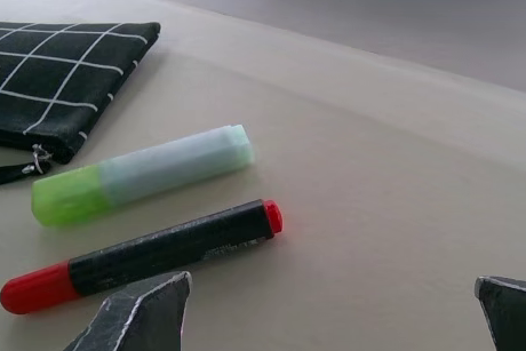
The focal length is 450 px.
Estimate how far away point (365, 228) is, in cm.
19.0
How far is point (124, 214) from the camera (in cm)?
21.2
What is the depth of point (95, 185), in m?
0.21
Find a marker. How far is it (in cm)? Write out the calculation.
Location: (146, 255)
Opposite edges: (1, 302), (280, 214)
Apparent size = √((280 − 1)² + (302 − 214)²) = 293 px
Real size ≈ 11.9 cm
Depth = focal length × real size ÷ apparent size = 450 × 11.9 ÷ 293 = 18.3 cm
